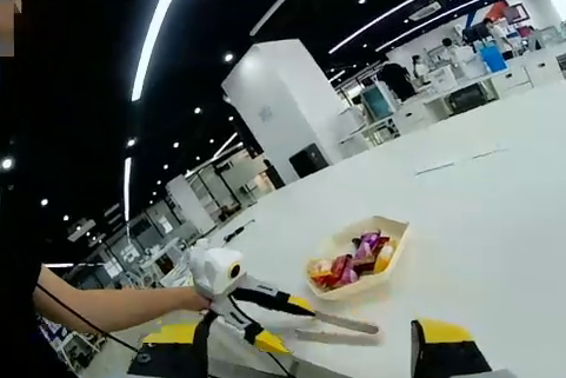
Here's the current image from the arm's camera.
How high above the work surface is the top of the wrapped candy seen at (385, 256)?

3.6 centimetres.

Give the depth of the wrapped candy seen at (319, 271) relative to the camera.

43.3 centimetres.

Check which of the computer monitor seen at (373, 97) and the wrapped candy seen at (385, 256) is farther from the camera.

The computer monitor.

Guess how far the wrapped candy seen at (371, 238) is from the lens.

42.4 centimetres.

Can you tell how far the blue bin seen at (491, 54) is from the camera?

148.6 centimetres.

